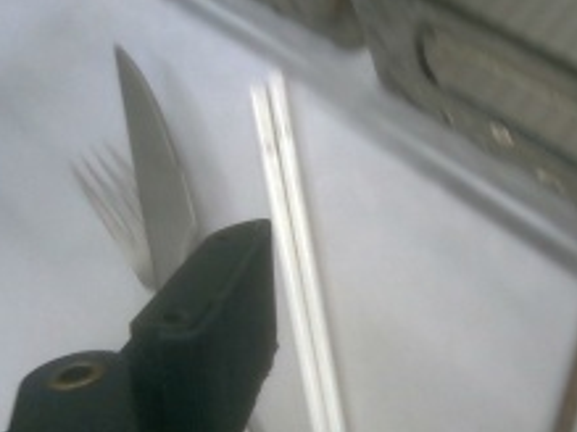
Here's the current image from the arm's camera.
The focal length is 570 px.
camera-to-steel knife at (151, 180) distance - 24.0 cm
depth of the surface at (285, 164) - 24.3 cm
the brown chopstick at (565, 417) distance to camera - 17.5 cm
viewer distance to the surface at (109, 301) - 24.6 cm
Distance (the steel knife at (151, 180), the brown chopstick at (565, 417)) - 17.6 cm
the surface at (82, 241) vs the surface at (420, 54) nearer camera - the surface at (420, 54)
true distance the surface at (243, 82) to the surface at (85, 346) - 12.8 cm
measured depth of the surface at (85, 346) - 24.2 cm
